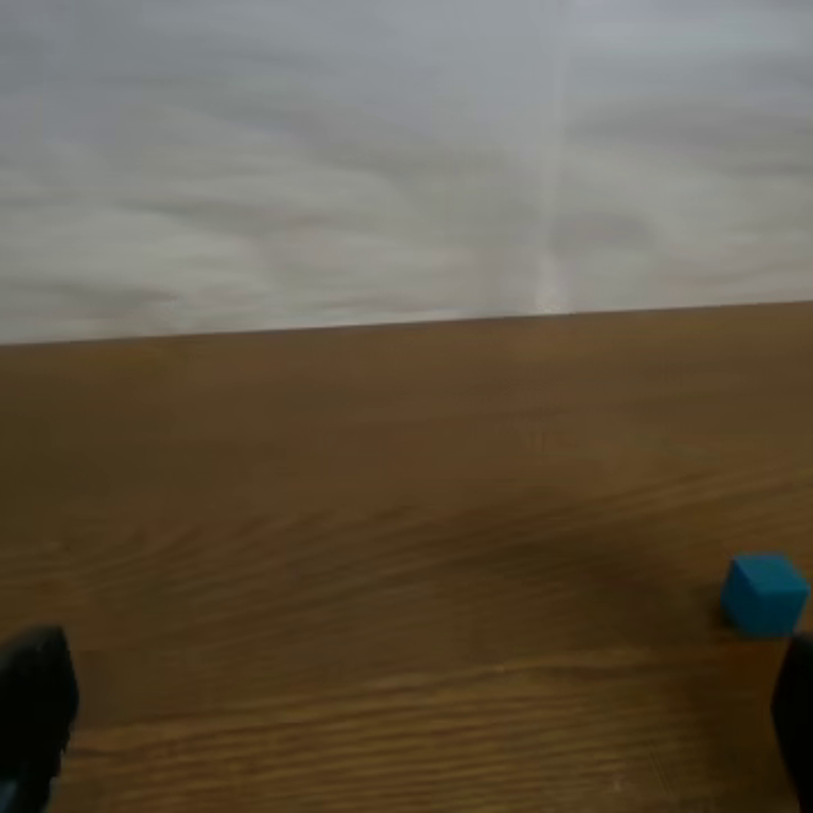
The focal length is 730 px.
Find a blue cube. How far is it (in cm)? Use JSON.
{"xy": [762, 595], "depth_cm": 33.6}
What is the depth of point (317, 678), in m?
0.316
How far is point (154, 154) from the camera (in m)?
0.550
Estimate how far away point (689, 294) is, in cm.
70.5
